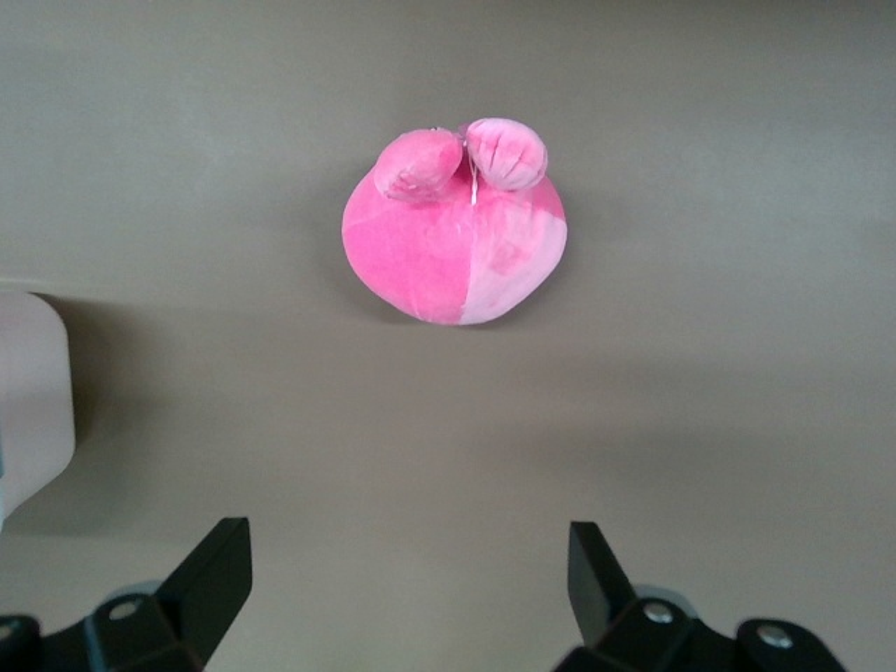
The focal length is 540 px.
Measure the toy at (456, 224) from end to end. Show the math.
Actual span ≈ 17.8 cm
Endpoints: (343, 244), (562, 207)
Apparent span = √((562 − 343)² + (244 − 207)²) = 222 px
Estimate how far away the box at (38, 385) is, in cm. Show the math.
Actual span ≈ 17.8 cm
Endpoints: (38, 297), (38, 490)
Apparent span = 490 − 297 = 193 px
Depth = focal length × actual span ÷ apparent span = 540 × 17.8 ÷ 193 = 49.8 cm
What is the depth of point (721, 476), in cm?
57.0
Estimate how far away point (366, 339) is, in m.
0.537
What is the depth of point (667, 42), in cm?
49.3
